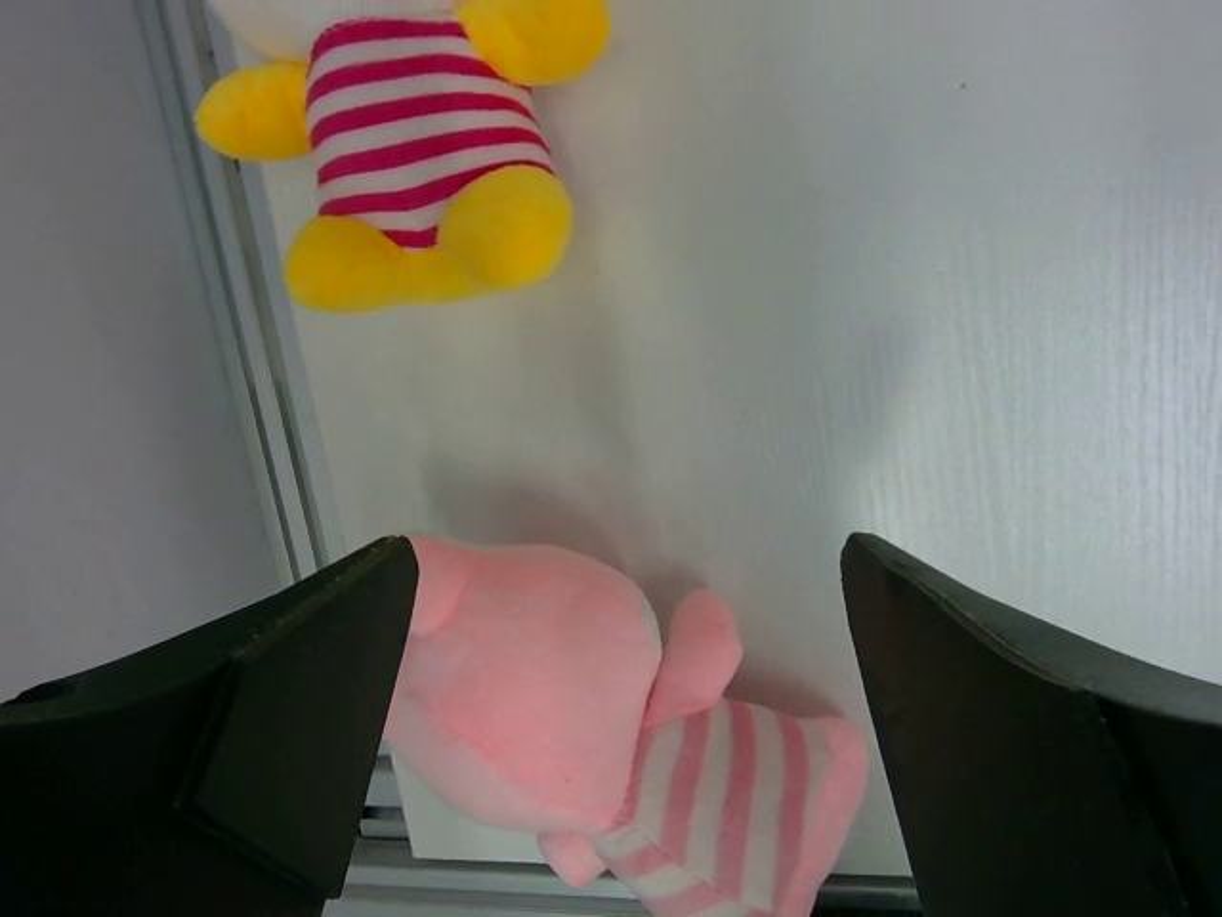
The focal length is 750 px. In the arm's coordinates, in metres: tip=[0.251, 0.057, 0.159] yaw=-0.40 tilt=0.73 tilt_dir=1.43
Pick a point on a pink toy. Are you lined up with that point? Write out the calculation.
Pink toy: pixel (545, 698)
Going straight down, the gripper lands at: (714, 448)
Gap right in the picture ≈ -0.044 m
Gap up in the picture ≈ -0.070 m
Picture right, in the arm's axes = (cos(yaw), sin(yaw)) = (cos(-0.40), sin(-0.40)) = (0.921, -0.389)
Picture up, in the arm's axes = (-sin(yaw), cos(yaw)) = (0.389, 0.921)
Move = gap right * picture right + gap up * picture up = -0.044 * (0.921, -0.389) + (-0.070) * (0.389, 0.921) = (-0.068, -0.047) m
Goal = tip + move = (0.251, 0.057) + (-0.068, -0.047) = (0.183, 0.010) m
Distance to move = sqrt((-0.068)^2 + (-0.047)^2) = 0.083 m
Lined up (within 0.02 m)? 0.083 >= 0.02, so no
